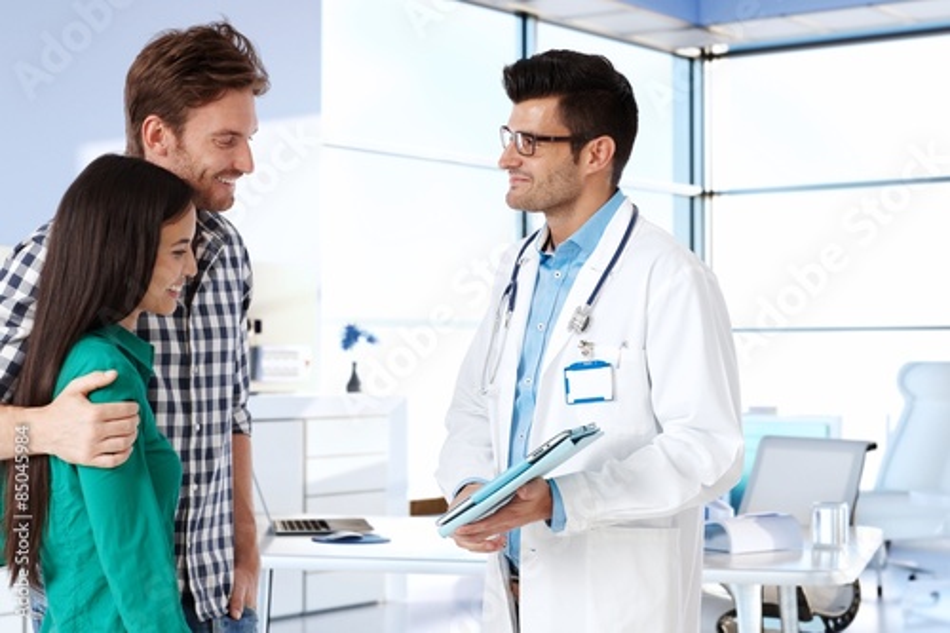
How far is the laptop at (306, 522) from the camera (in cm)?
394.9
